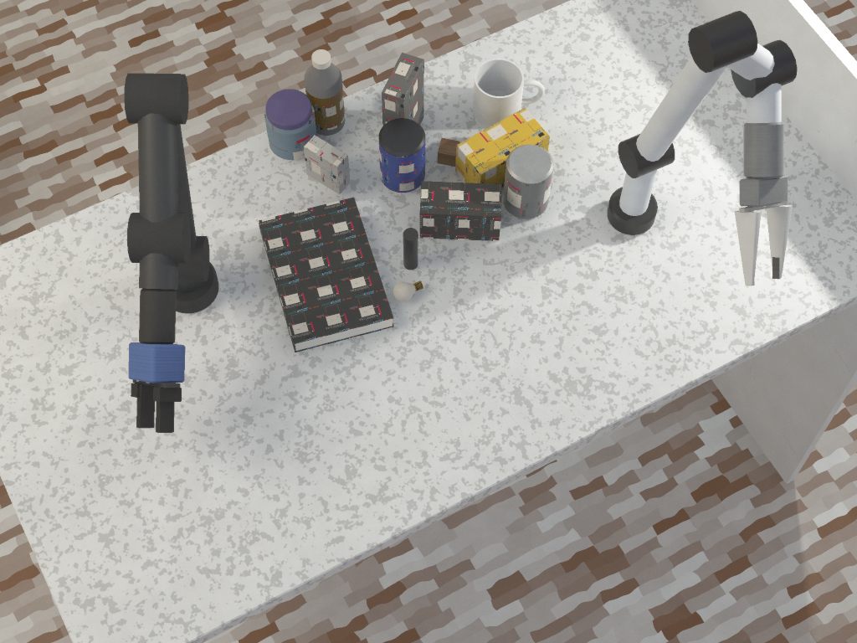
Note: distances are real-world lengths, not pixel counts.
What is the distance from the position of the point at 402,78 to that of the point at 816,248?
71.3cm

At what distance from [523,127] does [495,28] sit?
141.0cm

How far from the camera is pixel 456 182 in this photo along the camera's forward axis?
2211 millimetres

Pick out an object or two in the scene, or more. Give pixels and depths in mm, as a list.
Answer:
- bulb (406, 290): 2168 mm
- block (447, 151): 2291 mm

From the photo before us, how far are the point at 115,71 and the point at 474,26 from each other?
0.917 metres

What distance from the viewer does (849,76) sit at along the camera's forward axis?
2.156m

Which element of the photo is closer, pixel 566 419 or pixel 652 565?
pixel 566 419

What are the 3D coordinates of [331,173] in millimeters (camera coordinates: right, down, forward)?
(-155, -236, 2245)

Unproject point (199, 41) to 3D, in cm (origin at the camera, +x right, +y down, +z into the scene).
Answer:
(-58.3, -71.2, 357.0)

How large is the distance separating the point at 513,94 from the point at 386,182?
252 mm

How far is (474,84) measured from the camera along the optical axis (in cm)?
230.8

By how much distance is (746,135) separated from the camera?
6.156 ft

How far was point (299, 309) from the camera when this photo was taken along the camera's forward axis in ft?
7.058

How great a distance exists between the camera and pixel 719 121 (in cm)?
236.2

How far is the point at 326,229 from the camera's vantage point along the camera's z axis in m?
2.220

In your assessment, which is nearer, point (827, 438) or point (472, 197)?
point (472, 197)

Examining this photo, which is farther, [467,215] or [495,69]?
[495,69]

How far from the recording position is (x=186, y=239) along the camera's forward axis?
1922 mm
